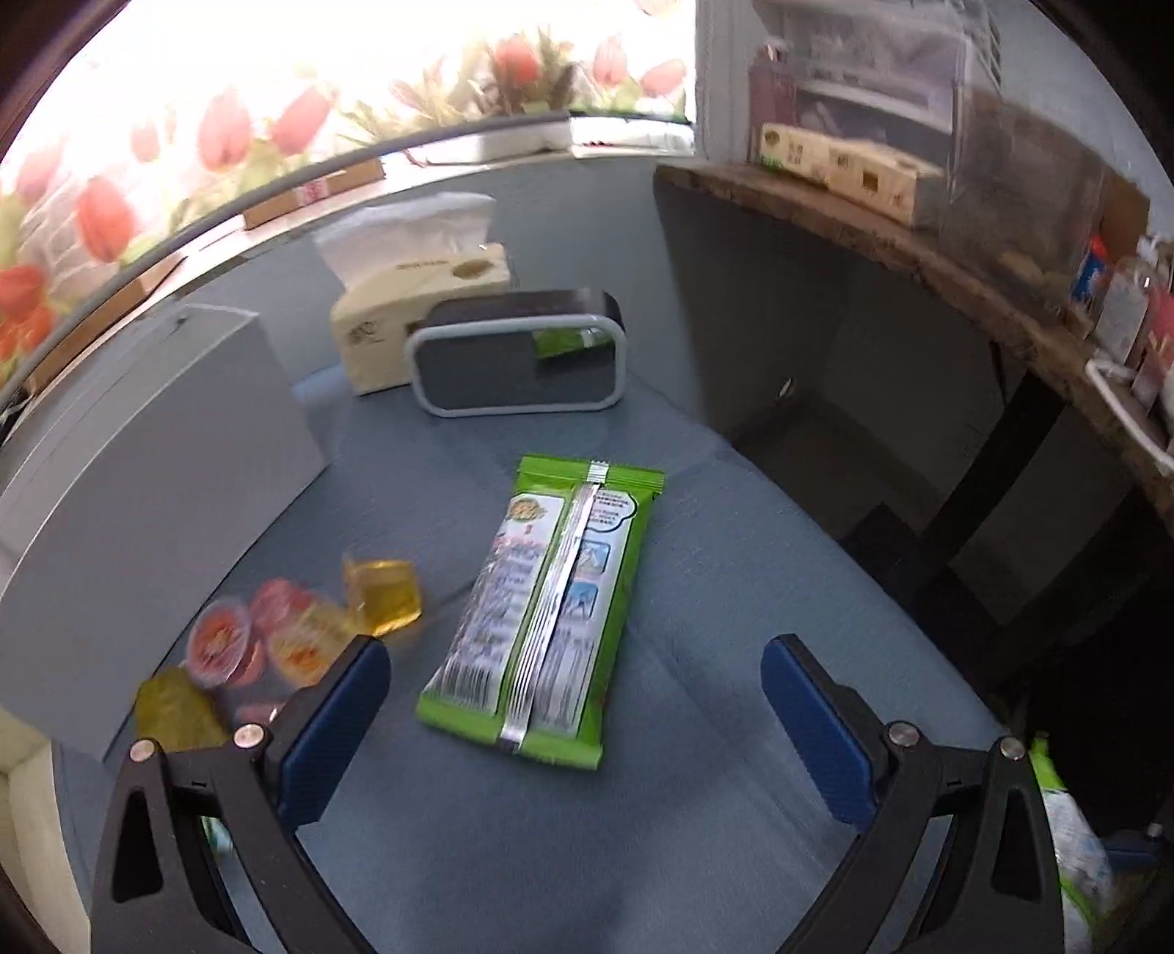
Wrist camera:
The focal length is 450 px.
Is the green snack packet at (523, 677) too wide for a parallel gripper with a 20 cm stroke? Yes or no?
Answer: No.
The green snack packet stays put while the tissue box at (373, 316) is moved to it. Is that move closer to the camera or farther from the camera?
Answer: closer
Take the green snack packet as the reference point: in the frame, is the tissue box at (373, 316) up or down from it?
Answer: up
